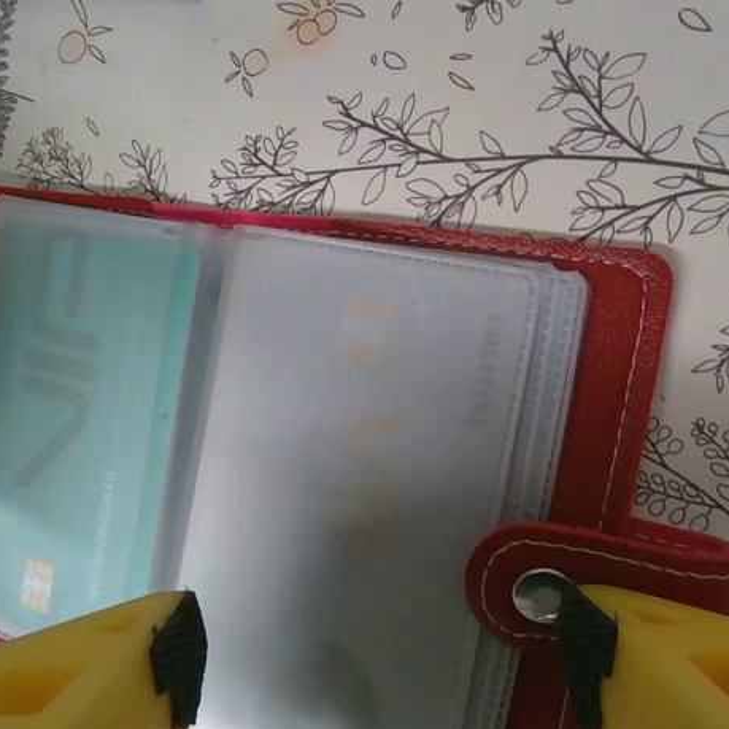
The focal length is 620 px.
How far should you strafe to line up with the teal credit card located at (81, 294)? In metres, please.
0.062 metres left.

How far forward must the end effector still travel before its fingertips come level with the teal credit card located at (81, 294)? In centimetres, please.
5.3 centimetres.

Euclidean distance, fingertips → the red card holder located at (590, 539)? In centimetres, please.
3.2 centimetres.

